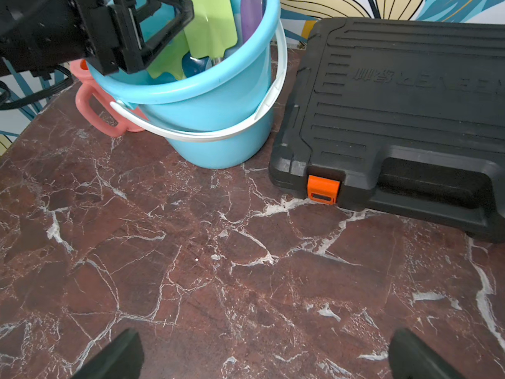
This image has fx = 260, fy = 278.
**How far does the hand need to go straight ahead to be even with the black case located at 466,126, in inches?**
9.0 inches.

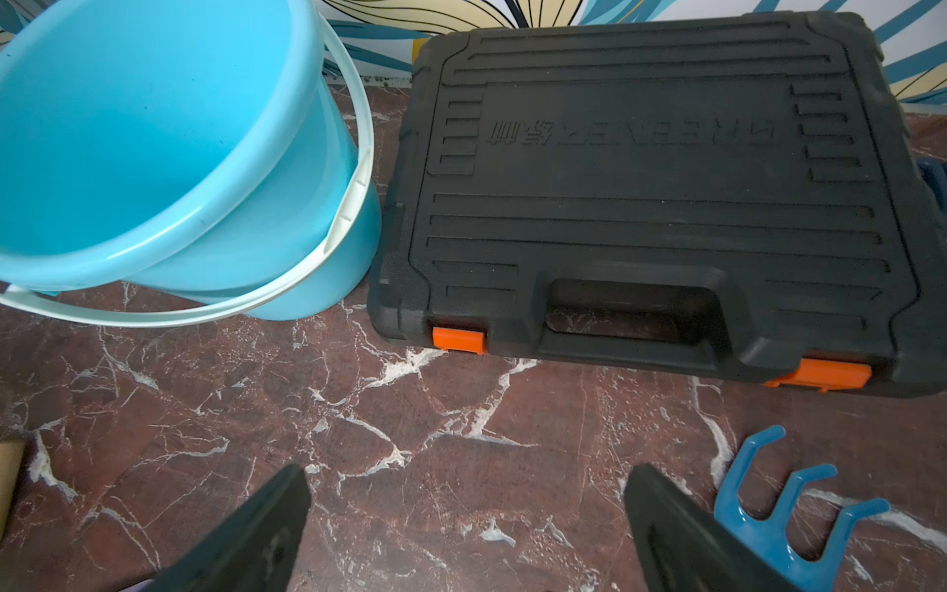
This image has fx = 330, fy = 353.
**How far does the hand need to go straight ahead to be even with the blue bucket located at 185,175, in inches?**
9.7 inches.

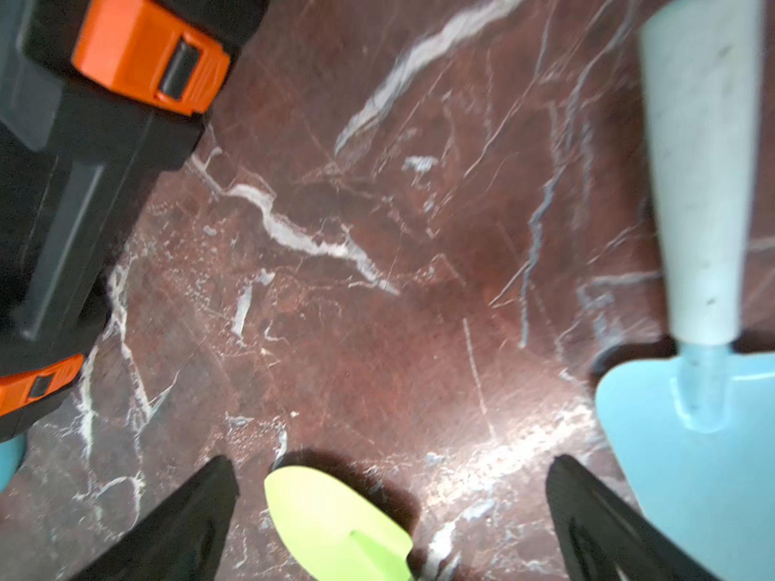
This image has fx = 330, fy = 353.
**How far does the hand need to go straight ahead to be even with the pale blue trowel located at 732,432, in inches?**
1.1 inches.

